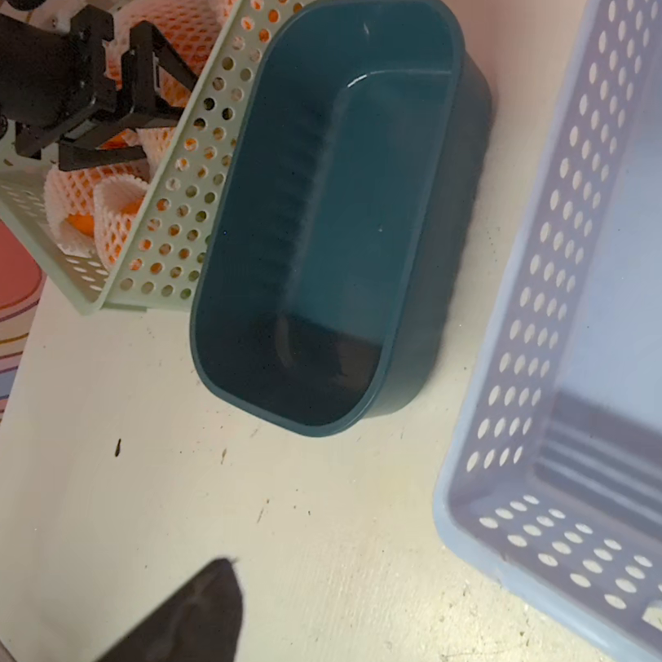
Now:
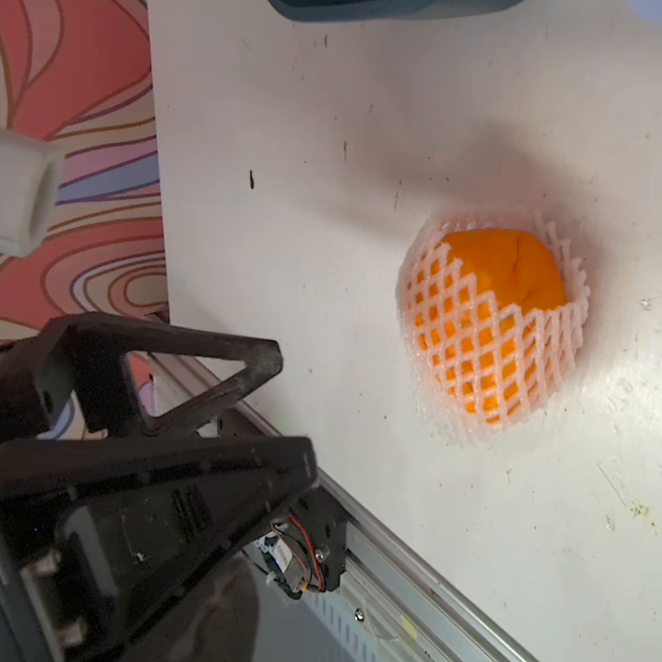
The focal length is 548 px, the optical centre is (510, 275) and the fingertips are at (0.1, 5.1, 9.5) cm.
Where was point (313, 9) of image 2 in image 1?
[233, 397]
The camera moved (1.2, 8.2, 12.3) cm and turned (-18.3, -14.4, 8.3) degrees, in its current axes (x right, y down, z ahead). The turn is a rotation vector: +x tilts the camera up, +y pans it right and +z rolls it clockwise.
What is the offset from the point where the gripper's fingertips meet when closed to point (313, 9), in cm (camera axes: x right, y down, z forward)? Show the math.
In image 1: (233, 397)
Lens distortion: small, but non-square pixels can throw off triangulation
Depth by eye ~ 23.7 cm
Right of the camera ~ -8.5 cm
Down from the camera ~ -10.7 cm
Offset = (right, down, depth) - fingertips = (-8.5, -10.7, 23.7) - (0.1, 5.1, 9.5) = (-8.6, -15.8, 14.2) cm
Is that point where the fingertips would close? no
